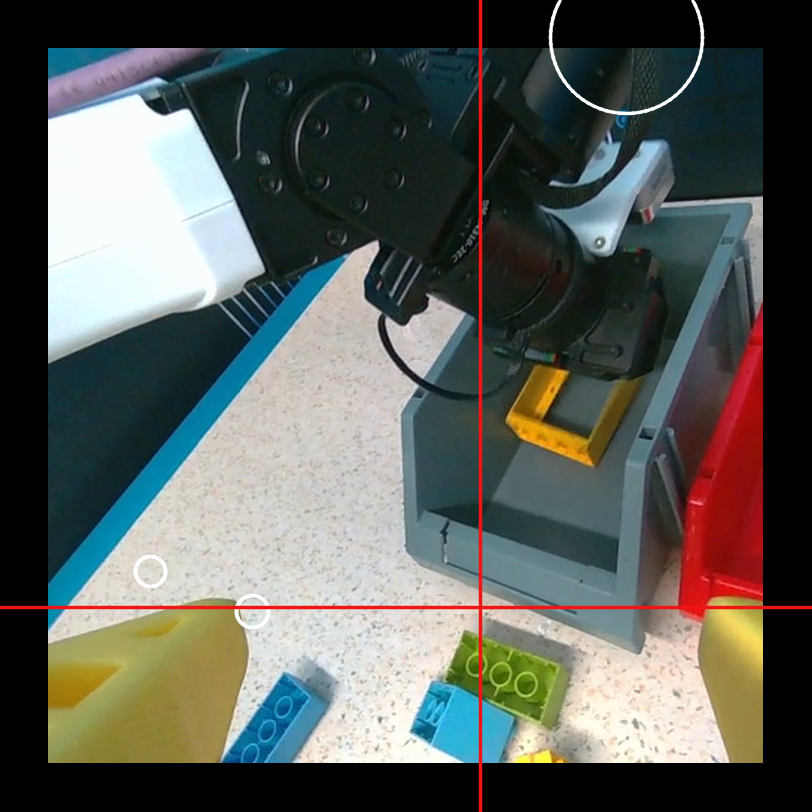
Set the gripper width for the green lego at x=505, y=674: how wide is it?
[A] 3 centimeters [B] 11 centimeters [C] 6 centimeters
A
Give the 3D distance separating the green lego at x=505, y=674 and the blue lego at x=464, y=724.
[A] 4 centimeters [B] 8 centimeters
A
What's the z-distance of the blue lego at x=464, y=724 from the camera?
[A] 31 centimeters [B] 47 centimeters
A
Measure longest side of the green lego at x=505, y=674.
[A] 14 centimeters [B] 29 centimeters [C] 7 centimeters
C
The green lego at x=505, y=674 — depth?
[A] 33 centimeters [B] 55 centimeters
A
